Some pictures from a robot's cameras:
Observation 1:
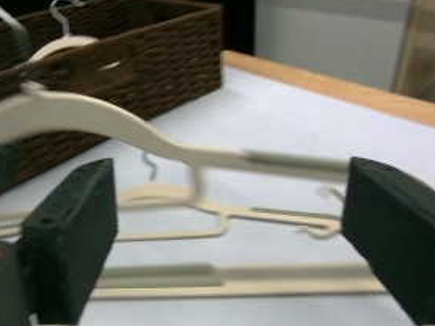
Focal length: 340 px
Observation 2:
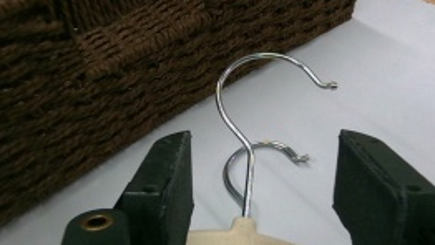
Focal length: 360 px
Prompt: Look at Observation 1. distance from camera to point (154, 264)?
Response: 27 cm

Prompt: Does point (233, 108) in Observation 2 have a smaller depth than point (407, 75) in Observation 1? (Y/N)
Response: Y

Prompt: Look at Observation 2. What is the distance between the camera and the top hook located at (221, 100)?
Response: 27 cm

